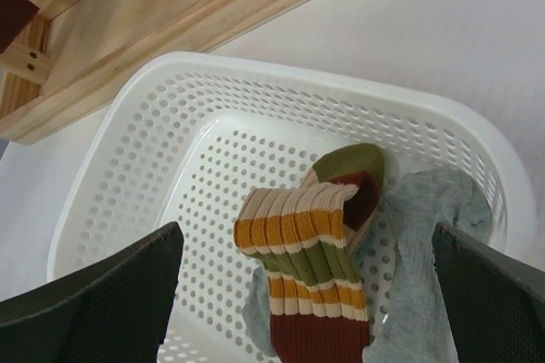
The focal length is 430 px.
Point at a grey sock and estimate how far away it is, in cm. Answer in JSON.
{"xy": [256, 308], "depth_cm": 32.3}
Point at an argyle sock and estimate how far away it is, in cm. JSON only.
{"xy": [355, 157], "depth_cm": 31.1}
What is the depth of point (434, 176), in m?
0.267
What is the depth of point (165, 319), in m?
0.130
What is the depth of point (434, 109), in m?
0.224
